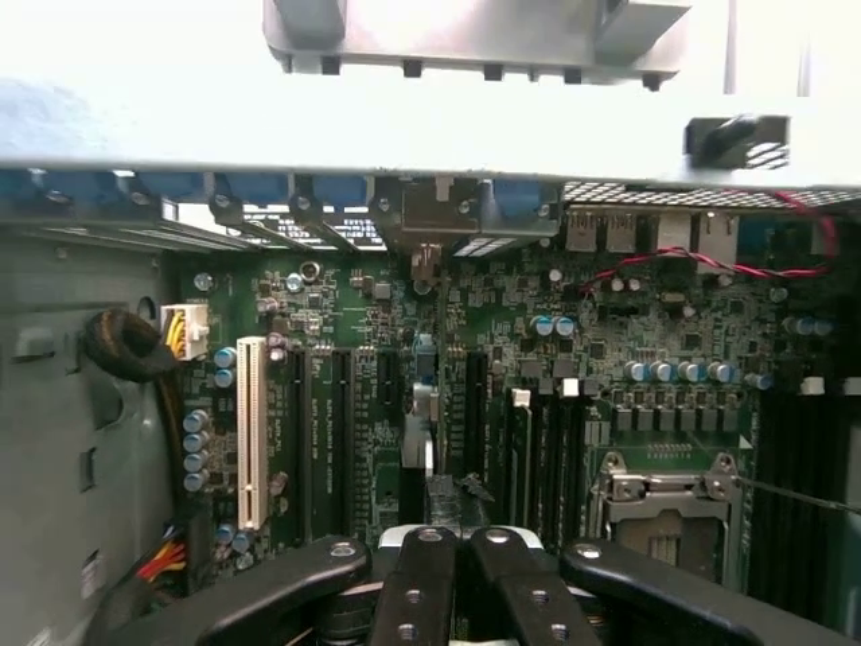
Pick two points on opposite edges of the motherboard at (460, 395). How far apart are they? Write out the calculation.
True size ~ 27.3 cm
Edges: (185, 388), (757, 403)
Size in pixels = sqrt((757 - 185)**2 + (403 - 388)**2) = 572 px
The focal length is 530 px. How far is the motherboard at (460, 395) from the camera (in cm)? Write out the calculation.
Depth = focal length * true size / size in pixels = 530 * 27.3 / 572 = 25.3 cm
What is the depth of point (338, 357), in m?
0.244
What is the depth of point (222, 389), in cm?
24.4
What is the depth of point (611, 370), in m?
0.251
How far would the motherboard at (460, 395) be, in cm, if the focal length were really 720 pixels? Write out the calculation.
Depth = focal length * true size / size in pixels = 720 * 27.3 / 572 = 34.4 cm
